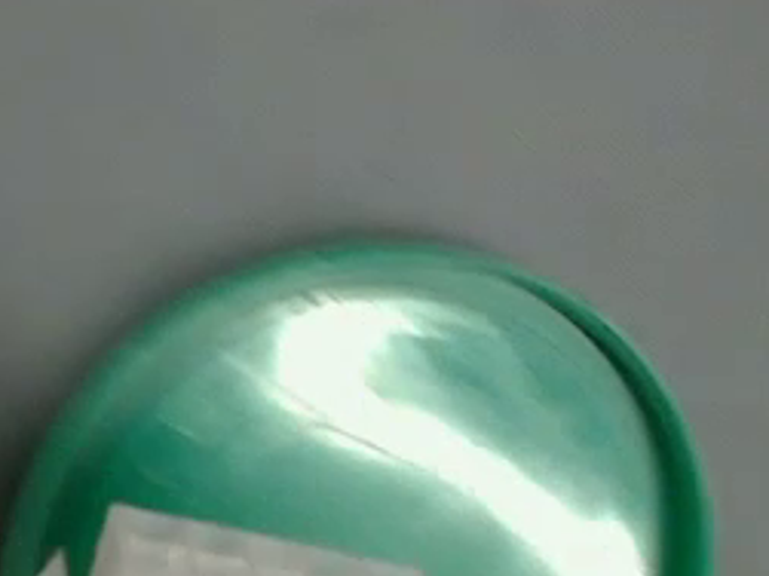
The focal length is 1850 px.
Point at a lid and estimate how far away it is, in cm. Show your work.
Position in the image: (409, 405)
Edges: (72, 403), (707, 566)
Apparent size = √((707 − 72)² + (566 − 403)²) = 656 px
Physical size ≈ 8.3 cm
Depth = focal length × physical size / apparent size = 1850 × 8.3 / 656 = 23.4 cm
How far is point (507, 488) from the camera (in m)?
0.23
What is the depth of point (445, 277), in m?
0.22
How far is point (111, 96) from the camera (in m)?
0.22
